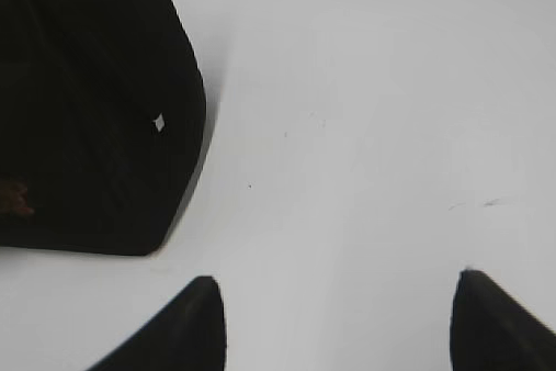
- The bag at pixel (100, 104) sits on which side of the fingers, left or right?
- left
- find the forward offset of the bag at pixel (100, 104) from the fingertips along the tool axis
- 20.6 cm
